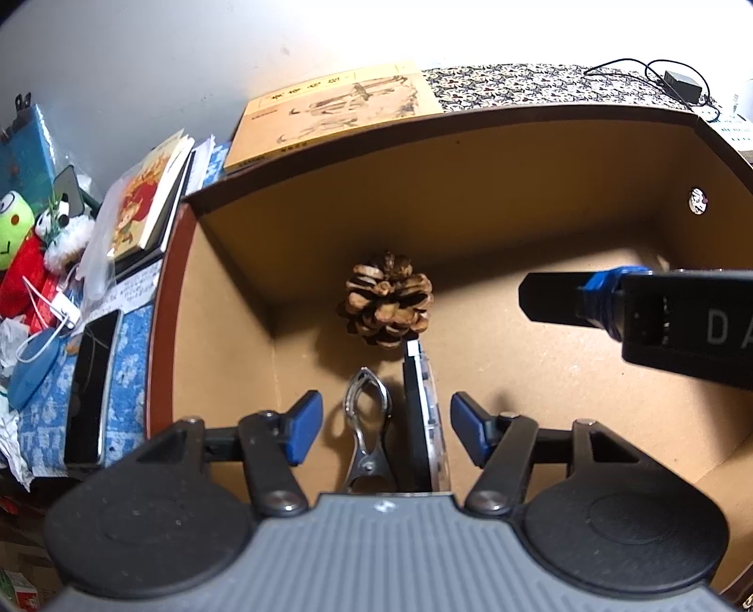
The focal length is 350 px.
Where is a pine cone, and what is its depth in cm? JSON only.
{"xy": [388, 301], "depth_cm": 18.2}
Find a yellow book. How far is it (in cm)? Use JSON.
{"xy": [339, 113], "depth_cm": 34.8}
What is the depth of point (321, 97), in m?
0.377
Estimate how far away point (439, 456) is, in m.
0.143
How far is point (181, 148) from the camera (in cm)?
37.5
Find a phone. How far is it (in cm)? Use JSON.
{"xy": [92, 386], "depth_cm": 24.1}
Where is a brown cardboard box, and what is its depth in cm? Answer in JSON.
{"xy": [471, 189], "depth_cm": 17.0}
